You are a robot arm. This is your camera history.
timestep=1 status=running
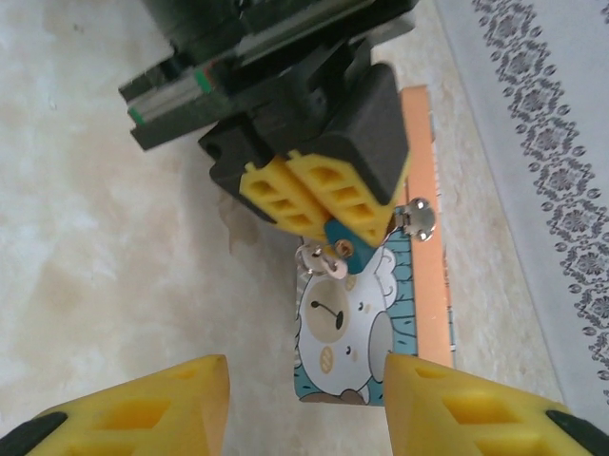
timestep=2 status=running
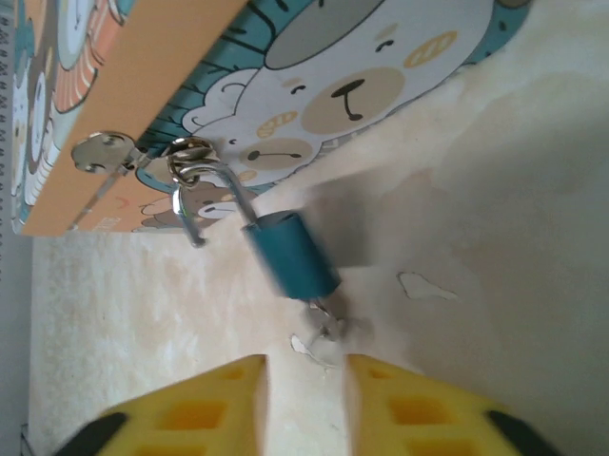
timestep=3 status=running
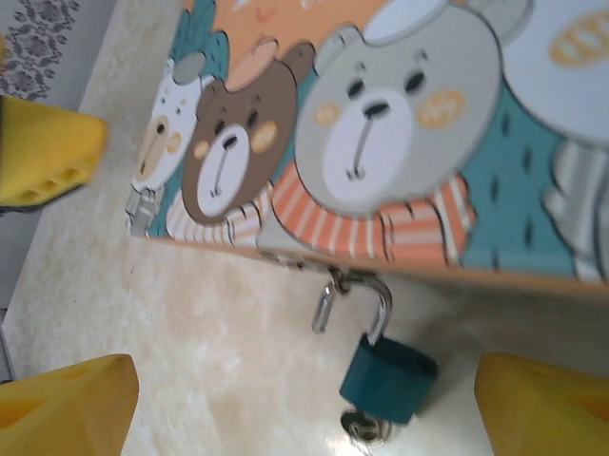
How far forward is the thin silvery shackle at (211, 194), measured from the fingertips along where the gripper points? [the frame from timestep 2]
6.1 centimeters

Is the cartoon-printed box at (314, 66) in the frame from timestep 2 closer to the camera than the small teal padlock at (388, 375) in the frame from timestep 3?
Yes

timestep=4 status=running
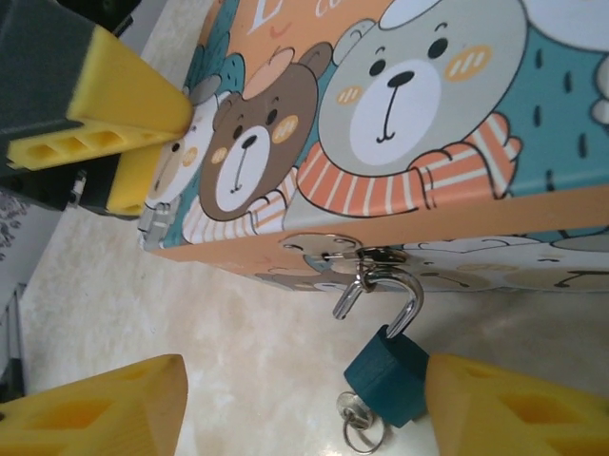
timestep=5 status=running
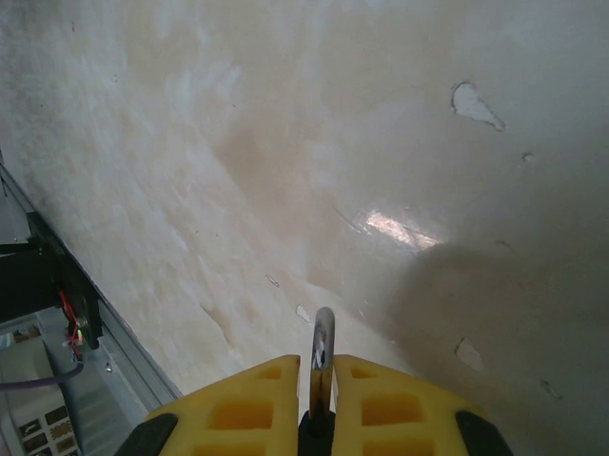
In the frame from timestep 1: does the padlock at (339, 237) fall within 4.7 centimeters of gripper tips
No

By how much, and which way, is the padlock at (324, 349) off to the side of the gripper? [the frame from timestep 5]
Right 0.4 centimeters

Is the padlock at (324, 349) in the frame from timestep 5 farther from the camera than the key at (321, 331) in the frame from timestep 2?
No

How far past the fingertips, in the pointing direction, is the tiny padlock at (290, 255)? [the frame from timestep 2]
1.9 centimeters

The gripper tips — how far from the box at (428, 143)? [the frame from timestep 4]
6.2 centimeters

